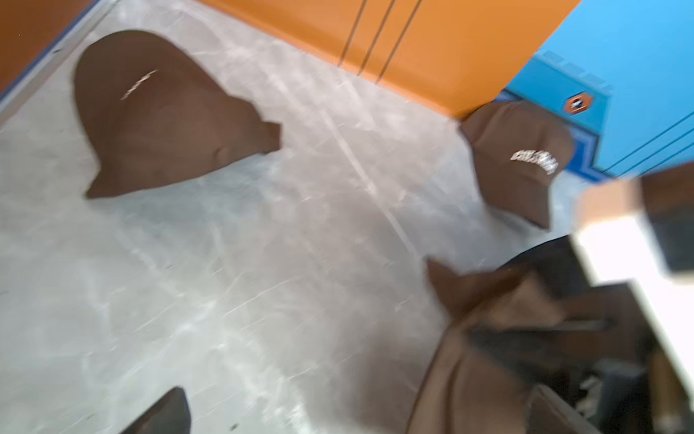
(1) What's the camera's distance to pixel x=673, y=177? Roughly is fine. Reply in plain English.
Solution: The depth of pixel x=673, y=177 is 12 centimeters.
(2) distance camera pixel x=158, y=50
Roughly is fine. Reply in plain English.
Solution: The distance from the camera to pixel x=158, y=50 is 40 centimeters.
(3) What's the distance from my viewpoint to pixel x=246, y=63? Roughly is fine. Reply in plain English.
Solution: The distance from the camera to pixel x=246, y=63 is 49 centimeters.
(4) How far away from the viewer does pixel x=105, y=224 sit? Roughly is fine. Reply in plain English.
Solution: In this image, the depth of pixel x=105, y=224 is roughly 33 centimeters.
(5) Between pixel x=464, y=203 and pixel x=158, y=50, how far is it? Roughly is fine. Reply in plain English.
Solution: The straight-line distance between pixel x=158, y=50 and pixel x=464, y=203 is 44 centimeters.
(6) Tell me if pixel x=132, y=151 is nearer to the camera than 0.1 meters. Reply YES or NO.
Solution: NO
